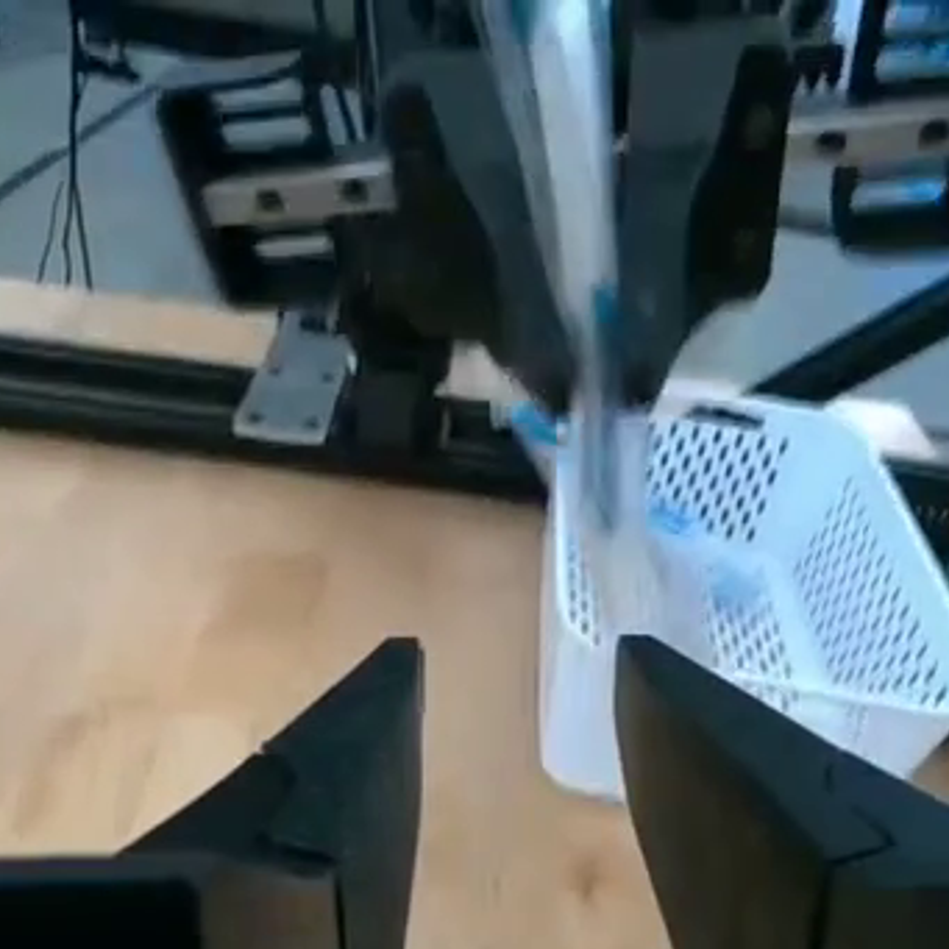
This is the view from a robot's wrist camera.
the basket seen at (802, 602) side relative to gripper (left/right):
Right
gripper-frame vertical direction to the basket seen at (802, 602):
Down
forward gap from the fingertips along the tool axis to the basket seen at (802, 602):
11.7 inches
